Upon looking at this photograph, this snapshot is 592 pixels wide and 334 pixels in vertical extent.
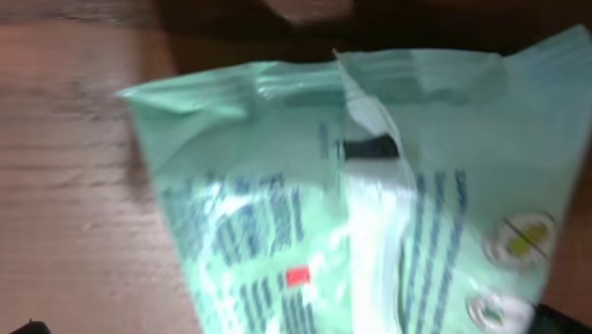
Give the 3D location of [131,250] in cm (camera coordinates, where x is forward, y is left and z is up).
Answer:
(12.3, 4.5, -2.3)

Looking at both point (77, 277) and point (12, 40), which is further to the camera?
point (77, 277)

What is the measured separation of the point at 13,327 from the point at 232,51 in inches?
4.60

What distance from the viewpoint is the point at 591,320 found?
0.429ft

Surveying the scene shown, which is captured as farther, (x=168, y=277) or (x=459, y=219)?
(x=168, y=277)

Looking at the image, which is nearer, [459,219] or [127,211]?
[459,219]

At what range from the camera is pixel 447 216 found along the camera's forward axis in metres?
0.080

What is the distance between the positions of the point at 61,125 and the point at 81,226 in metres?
0.029

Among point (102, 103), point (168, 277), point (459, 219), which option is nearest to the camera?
point (459, 219)

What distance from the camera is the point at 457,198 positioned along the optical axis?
0.260 feet

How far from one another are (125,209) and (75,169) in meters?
0.016

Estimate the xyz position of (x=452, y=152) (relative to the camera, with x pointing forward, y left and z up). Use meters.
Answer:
(0.080, -0.026, 0.002)

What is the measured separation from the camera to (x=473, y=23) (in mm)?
92

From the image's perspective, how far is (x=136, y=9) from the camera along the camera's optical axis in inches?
3.62

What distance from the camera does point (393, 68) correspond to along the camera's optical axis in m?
0.085

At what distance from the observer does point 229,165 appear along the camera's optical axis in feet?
0.275

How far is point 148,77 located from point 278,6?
0.032 metres

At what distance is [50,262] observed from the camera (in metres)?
0.126

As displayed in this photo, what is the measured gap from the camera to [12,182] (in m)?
0.114

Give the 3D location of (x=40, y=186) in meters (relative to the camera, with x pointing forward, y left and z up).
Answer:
(0.114, 0.065, -0.005)

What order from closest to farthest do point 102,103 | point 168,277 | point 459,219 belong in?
point 459,219 < point 102,103 < point 168,277

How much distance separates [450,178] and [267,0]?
4.8 cm
